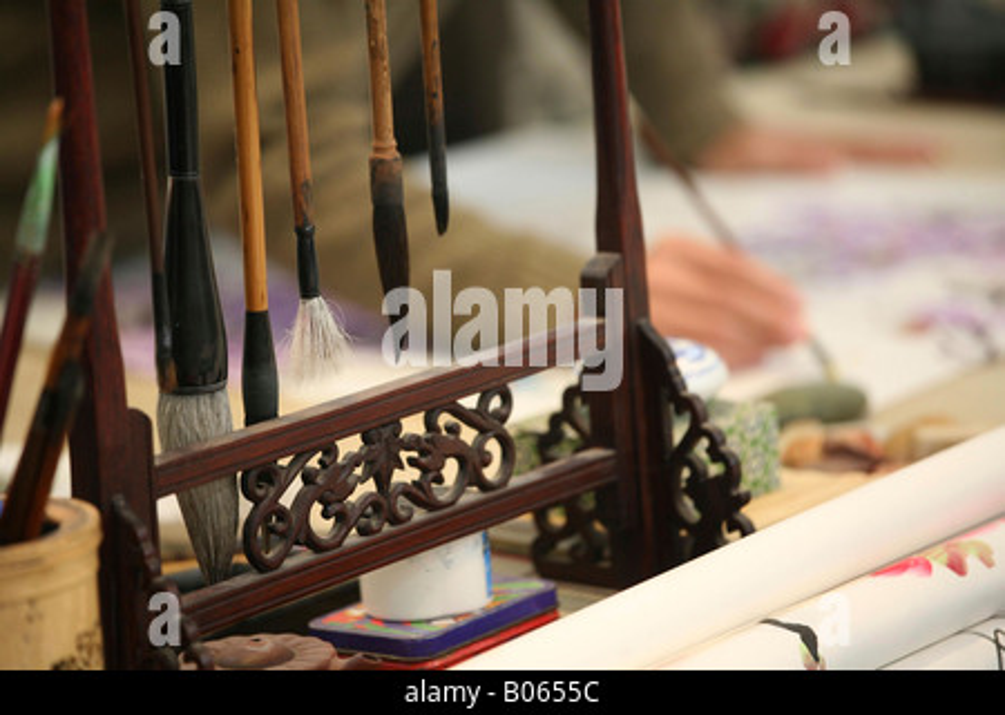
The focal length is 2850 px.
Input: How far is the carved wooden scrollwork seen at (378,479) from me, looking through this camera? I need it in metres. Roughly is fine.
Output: 1.20 metres
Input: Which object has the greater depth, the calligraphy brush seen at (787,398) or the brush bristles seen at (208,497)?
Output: the calligraphy brush
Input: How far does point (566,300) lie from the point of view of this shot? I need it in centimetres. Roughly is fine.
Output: 133 centimetres
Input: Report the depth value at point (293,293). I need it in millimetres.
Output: 1204 millimetres
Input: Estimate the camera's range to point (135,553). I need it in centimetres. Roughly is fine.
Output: 108 centimetres
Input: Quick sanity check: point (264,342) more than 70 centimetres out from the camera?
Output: yes
